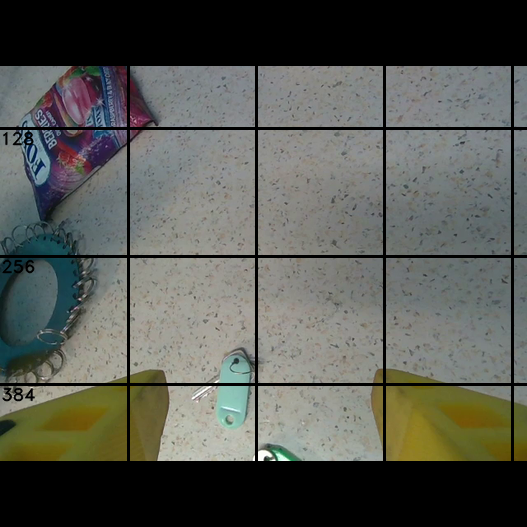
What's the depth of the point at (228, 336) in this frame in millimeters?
233

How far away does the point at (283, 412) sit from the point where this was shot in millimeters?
207

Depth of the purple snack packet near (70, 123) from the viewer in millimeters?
318

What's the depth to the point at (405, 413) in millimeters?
73

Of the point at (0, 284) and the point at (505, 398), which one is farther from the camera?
point at (0, 284)

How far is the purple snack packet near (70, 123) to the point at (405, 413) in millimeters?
376

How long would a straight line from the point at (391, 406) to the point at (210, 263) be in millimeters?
191

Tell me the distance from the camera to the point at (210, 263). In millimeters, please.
253

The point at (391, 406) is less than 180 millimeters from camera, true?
yes

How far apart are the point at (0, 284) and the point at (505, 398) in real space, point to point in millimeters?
446

